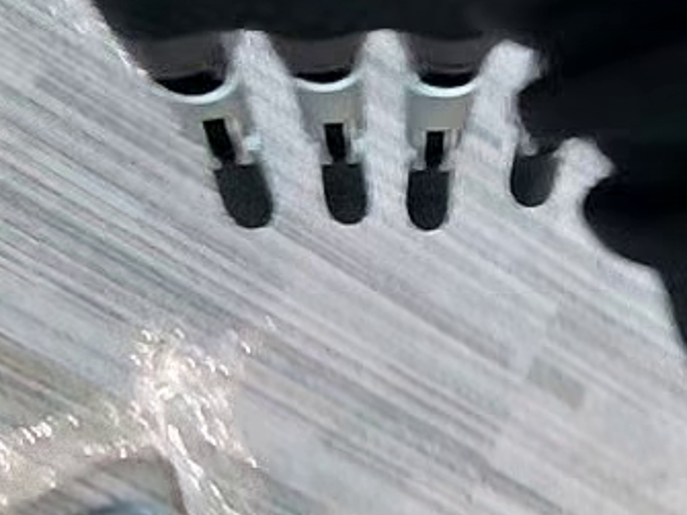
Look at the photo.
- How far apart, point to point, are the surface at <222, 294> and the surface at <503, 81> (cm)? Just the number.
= 33.4
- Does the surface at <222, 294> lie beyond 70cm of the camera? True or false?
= false
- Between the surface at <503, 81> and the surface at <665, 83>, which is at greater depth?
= surface at <503, 81>
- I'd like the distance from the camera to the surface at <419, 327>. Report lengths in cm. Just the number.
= 55.6
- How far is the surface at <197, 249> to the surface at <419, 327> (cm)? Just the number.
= 20.5
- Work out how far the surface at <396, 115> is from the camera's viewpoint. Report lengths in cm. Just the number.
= 57.3
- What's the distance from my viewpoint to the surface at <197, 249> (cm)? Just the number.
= 52.6
